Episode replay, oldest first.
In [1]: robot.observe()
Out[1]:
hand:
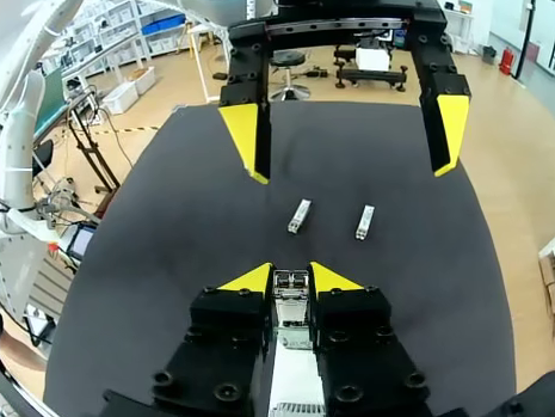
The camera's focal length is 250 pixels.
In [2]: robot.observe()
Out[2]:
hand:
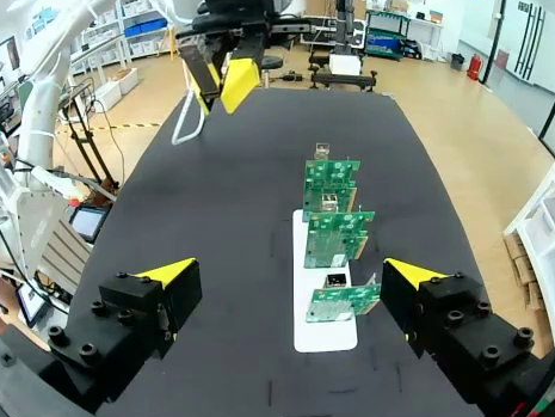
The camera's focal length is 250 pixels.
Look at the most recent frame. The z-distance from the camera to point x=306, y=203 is 13.5 inches.
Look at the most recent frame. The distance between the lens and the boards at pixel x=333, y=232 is 10.3 inches.
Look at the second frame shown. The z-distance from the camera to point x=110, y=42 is 89.6 inches.
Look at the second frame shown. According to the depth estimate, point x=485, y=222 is 48.6 inches from the camera.
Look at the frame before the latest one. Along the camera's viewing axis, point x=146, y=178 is 18.1 inches out.
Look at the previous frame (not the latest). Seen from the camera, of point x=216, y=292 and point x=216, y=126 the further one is point x=216, y=126.
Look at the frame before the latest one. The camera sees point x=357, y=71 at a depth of 77.6 inches.
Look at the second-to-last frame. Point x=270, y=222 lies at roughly 14.5 inches from the camera.
